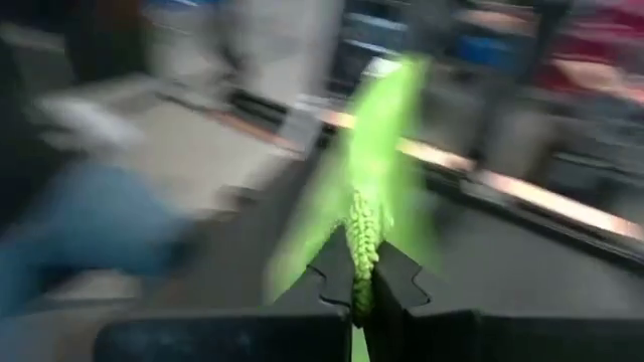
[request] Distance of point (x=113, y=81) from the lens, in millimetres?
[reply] The camera is 2568mm from point (x=113, y=81).
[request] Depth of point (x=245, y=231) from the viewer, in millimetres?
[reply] About 532mm from the camera.
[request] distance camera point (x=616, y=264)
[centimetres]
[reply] That's 65.1cm.
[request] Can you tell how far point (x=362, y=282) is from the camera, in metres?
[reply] I'd estimate 0.082m.
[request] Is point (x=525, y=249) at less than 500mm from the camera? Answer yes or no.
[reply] No.
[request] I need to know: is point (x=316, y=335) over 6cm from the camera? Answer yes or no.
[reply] No.
